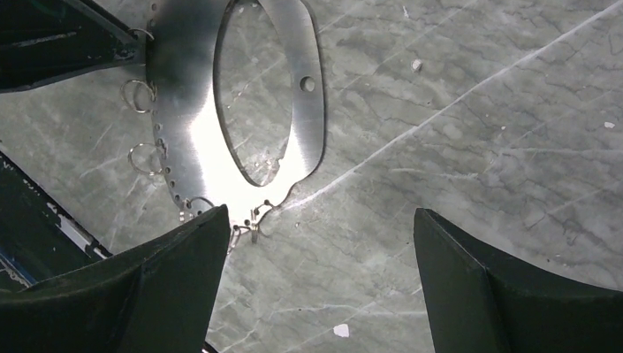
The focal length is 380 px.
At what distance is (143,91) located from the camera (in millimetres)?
262

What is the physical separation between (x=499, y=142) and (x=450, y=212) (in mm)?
45

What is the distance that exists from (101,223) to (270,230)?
134 millimetres

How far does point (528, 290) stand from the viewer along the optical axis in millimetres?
59

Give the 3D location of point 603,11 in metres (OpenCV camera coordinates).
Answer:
(0.140, -0.080, 0.172)

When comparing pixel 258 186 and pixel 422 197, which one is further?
pixel 258 186

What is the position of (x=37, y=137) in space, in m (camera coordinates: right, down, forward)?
(-0.205, -0.029, 0.298)

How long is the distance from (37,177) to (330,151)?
23.2cm

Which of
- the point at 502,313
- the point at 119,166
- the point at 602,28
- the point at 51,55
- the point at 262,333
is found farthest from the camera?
the point at 119,166

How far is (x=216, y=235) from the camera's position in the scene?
5.34 inches

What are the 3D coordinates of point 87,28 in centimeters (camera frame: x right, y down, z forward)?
(-12.3, -8.2, 21.7)

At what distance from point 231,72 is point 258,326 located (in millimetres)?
162

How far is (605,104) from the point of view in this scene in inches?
6.92

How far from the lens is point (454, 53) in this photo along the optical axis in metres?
0.196

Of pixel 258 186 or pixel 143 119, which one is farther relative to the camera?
pixel 143 119

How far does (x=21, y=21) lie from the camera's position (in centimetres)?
19.5

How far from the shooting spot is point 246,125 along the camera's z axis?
24.0cm

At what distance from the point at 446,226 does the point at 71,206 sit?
0.928 feet

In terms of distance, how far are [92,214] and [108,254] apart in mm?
31

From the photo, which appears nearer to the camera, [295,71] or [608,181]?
[608,181]

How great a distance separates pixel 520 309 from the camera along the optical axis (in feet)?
0.200

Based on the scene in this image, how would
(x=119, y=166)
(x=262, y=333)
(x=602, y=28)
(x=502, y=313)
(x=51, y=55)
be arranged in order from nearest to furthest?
(x=502, y=313)
(x=602, y=28)
(x=51, y=55)
(x=262, y=333)
(x=119, y=166)

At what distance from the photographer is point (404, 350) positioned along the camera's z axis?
221mm
